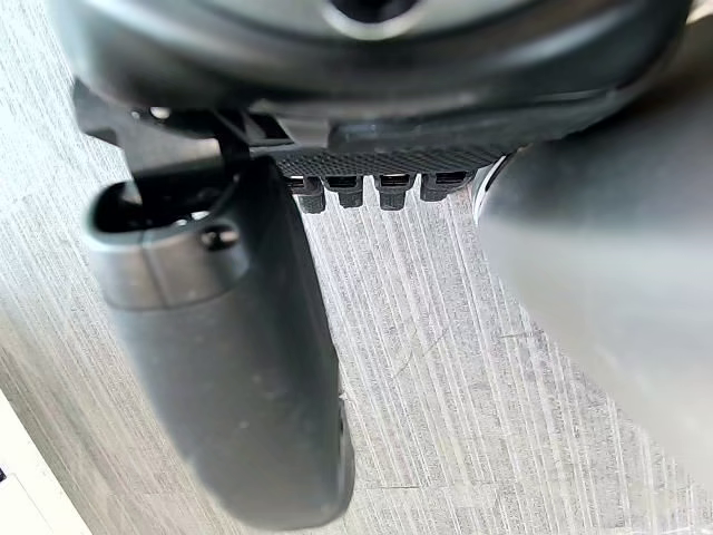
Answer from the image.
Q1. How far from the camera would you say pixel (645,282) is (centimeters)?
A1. 9.8

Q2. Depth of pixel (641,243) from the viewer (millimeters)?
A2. 98

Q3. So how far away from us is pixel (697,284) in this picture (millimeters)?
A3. 85

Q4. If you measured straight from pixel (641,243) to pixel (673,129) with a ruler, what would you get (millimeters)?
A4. 32

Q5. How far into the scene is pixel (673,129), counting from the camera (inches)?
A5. 3.6

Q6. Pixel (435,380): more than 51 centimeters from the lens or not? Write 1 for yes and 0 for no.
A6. 1

